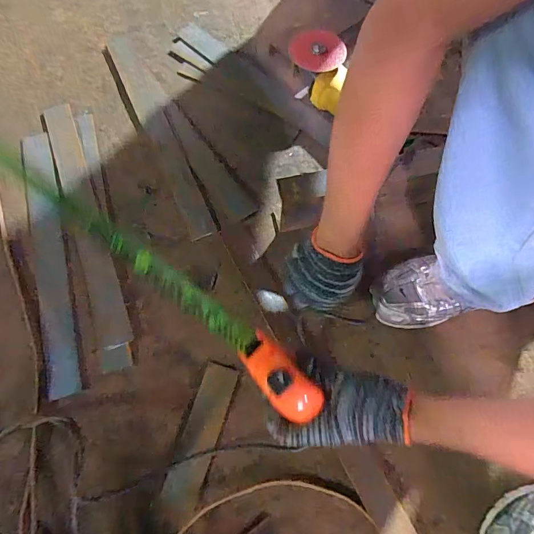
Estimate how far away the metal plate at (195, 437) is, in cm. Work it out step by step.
Endpoints: (227, 366), (176, 509)
Real size ~ 21.3 cm
Size in the image = sqrt((227 - 176)**2 + (509 - 366)**2) = 152 px
Focal length ~ 390 px
Distance from the camera = focal length * real size / size in the image = 390 * 21.3 / 152 = 54.7 cm
